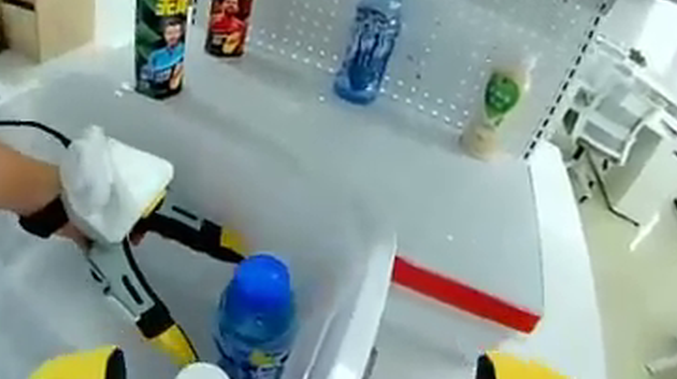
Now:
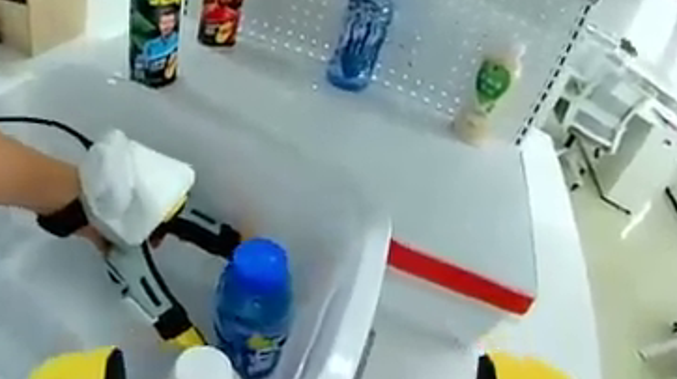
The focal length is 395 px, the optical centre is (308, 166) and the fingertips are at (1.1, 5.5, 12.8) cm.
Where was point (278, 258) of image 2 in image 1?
[280, 275]
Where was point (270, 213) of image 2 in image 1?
[272, 228]
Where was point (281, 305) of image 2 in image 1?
[283, 321]
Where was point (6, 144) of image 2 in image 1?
out of view
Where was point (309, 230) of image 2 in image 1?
[312, 246]
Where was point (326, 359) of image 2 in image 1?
[326, 378]
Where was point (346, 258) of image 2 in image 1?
[349, 277]
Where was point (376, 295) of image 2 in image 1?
[380, 312]
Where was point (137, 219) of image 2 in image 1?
[116, 215]
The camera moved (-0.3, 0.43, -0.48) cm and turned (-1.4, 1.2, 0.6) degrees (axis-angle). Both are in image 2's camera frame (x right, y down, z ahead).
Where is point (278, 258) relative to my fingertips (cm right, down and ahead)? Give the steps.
In image 1: (280, 275)
Lens distortion: small
Without the rotation = (280, 275) rotated by (1.4, -1.2, -0.6) degrees = (273, 265)
Shift in y = 265 - 258 = 7 px, too small to triangulate
Estimated depth ≈ 27.7 cm
Right of the camera ≈ -2.2 cm
Down from the camera ≈ 6.6 cm
From the fingertips = (right, down, depth) - fingertips = (-2.2, 6.6, 27.7) - (1.1, 5.5, 12.8) = (-3.3, 1.1, 14.9) cm
Would the fingertips close on that exact spot? no
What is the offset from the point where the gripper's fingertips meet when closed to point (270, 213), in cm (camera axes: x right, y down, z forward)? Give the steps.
In image 1: (272, 228)
Lens distortion: small
Without the rotation = (272, 228) rotated by (1.4, -1.2, -0.6) degrees = (264, 219)
Shift in x = 264 - 270 = -6 px, too small to triangulate
Estimated depth ≈ 36.2 cm
Right of the camera = (x - centre x) * depth / focal length = (270 - 308) * 36.2 / 395 = -3.5 cm
Down from the camera = (y - centre y) * depth / focal length = (213 - 166) * 36.2 / 395 = 4.3 cm
From the fingertips = (right, down, depth) - fingertips = (-3.5, 4.3, 36.2) - (1.1, 5.5, 12.8) = (-4.6, -1.2, 23.4) cm
Would the fingertips close on that exact spot? no
